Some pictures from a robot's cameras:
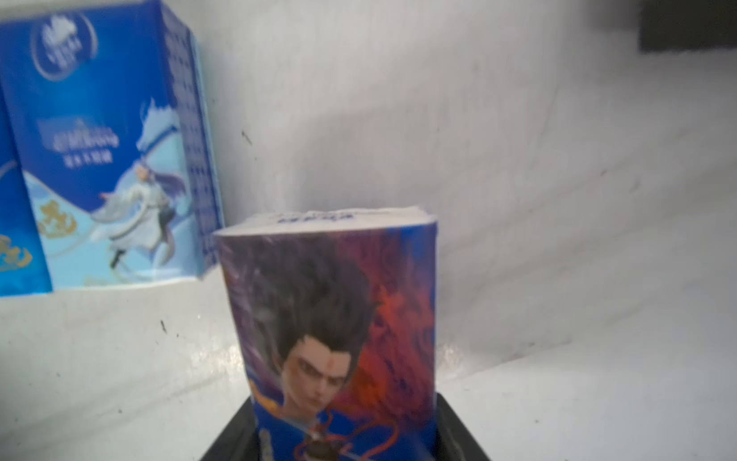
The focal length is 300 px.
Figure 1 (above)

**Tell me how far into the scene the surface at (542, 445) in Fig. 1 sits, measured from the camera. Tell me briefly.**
Estimated at 0.122m.

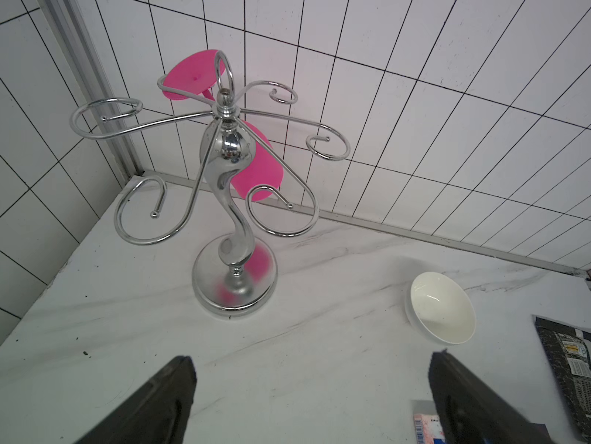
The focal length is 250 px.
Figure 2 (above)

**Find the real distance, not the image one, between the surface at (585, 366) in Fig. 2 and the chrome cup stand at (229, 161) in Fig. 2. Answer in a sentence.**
It's about 0.714m.

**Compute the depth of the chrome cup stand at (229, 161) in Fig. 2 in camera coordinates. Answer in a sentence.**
The chrome cup stand at (229, 161) in Fig. 2 sits about 0.244m away.

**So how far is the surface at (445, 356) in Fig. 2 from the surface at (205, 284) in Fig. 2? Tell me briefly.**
Looks like 0.395m.

